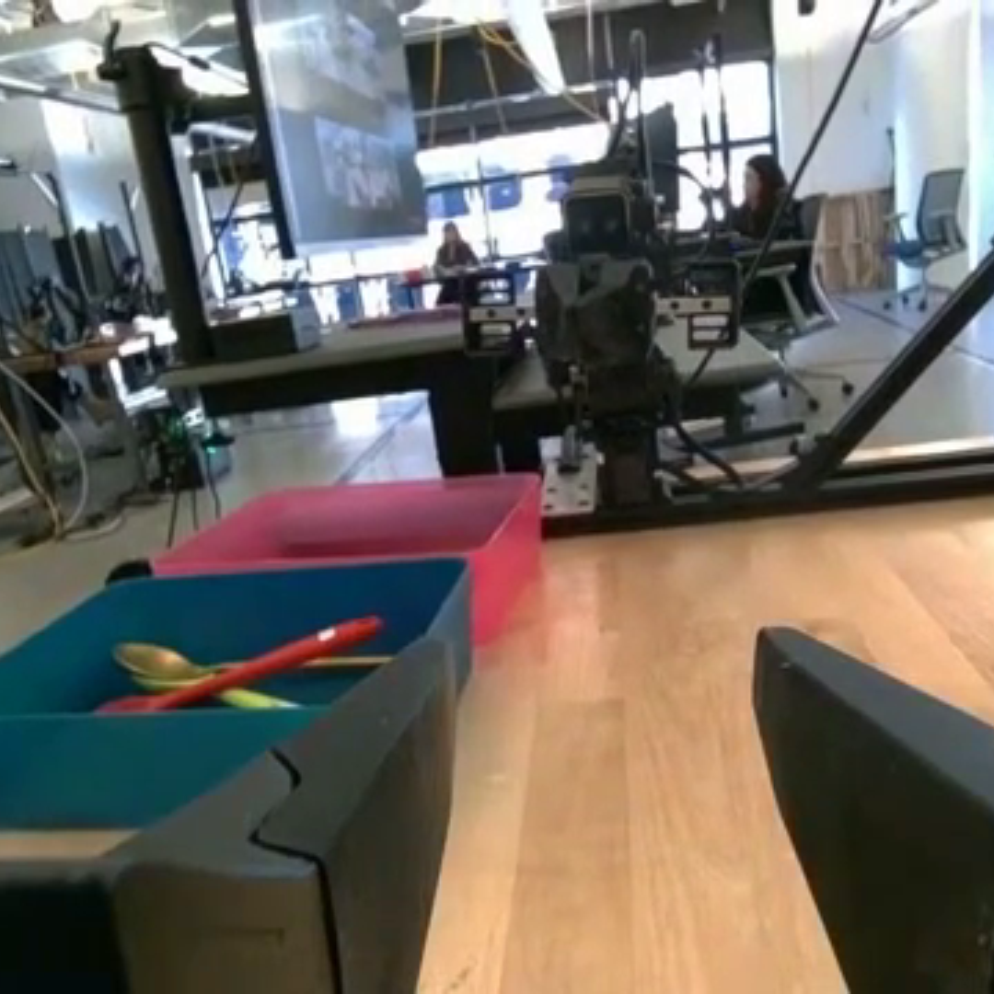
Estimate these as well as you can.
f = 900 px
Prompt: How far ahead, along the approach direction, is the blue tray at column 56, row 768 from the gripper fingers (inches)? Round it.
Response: approx. 10 inches

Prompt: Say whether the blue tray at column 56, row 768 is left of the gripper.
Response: yes

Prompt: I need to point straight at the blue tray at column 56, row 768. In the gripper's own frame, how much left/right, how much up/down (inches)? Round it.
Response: left 9 inches; down 8 inches

